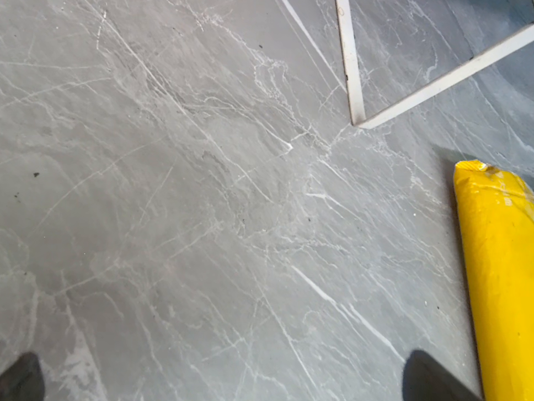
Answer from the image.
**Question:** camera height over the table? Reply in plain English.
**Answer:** It's 18 cm up.

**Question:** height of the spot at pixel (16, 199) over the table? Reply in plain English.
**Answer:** Its height is 0 cm.

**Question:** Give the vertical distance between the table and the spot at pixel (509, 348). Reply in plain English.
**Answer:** It's 2 cm up.

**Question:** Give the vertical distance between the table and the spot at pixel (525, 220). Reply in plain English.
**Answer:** It's 3 cm up.

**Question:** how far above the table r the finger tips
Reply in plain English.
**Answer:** I'd estimate 8 cm.

